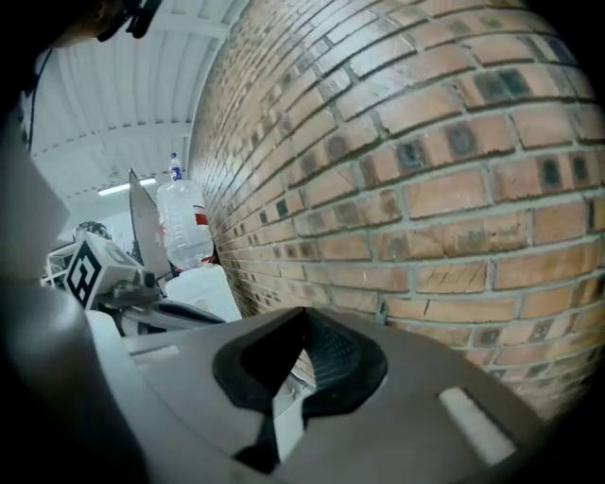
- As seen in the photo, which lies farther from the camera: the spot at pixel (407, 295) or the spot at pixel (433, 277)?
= spot at pixel (407, 295)
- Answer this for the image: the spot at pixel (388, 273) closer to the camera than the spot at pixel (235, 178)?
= yes
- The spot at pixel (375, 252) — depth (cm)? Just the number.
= 22.6
